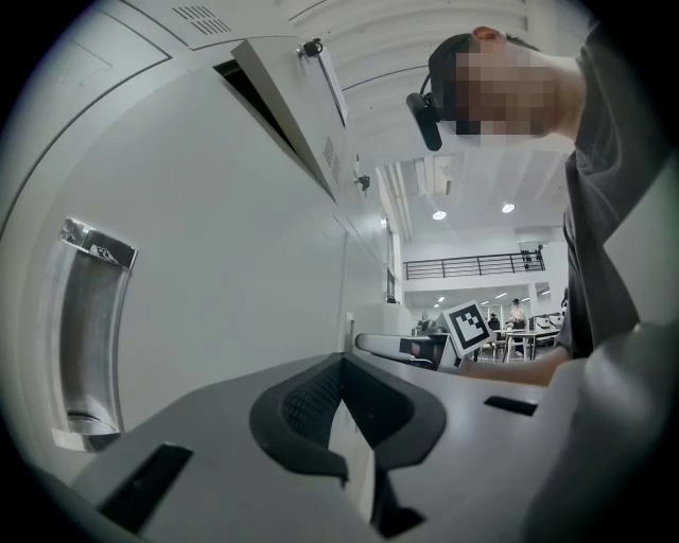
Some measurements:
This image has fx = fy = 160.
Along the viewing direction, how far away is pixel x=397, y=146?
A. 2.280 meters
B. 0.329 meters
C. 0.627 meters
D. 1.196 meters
D
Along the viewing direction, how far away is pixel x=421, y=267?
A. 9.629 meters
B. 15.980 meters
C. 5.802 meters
C
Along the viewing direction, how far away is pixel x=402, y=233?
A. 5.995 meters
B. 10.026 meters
A
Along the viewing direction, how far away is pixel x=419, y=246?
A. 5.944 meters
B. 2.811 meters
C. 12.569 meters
A
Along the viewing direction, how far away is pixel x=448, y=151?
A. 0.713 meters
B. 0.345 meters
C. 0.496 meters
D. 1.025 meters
D
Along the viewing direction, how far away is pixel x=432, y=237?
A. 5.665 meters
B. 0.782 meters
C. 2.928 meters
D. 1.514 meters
A
